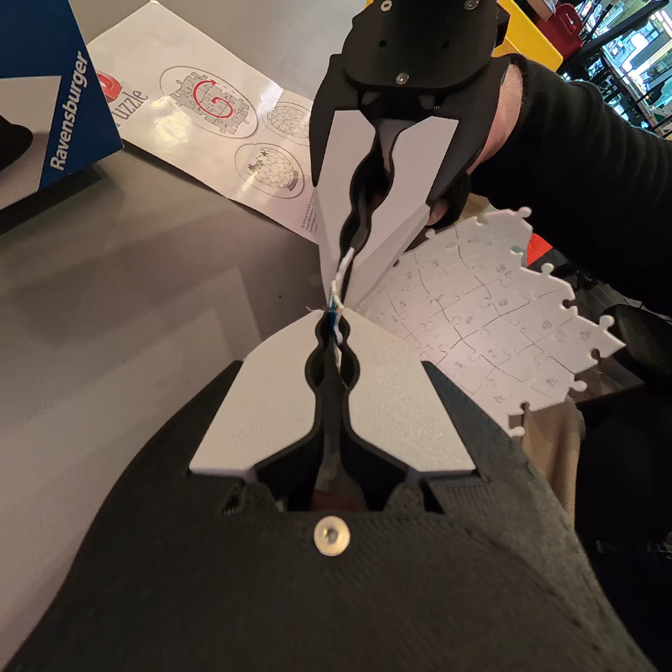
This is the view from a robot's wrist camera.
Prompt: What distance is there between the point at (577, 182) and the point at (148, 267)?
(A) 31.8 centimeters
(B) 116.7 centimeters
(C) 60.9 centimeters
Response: A

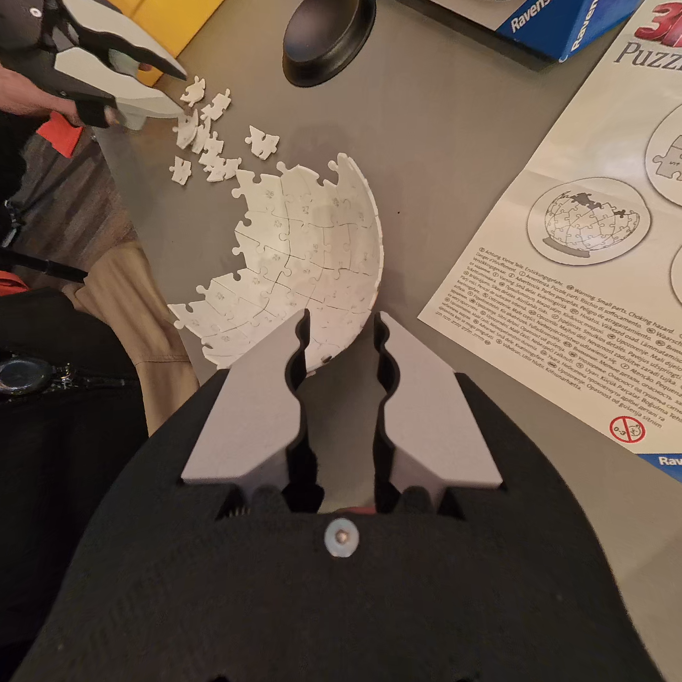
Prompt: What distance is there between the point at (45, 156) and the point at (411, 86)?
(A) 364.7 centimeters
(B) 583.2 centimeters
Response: A

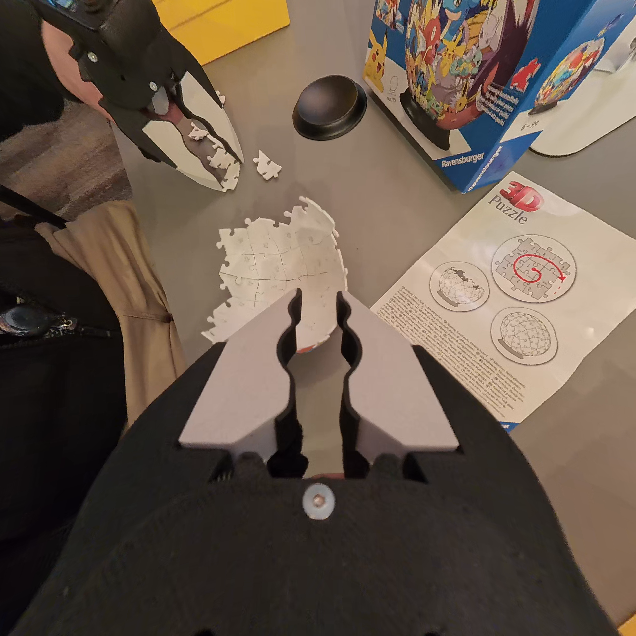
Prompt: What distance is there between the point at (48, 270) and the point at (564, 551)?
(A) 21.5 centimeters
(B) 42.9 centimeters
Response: B

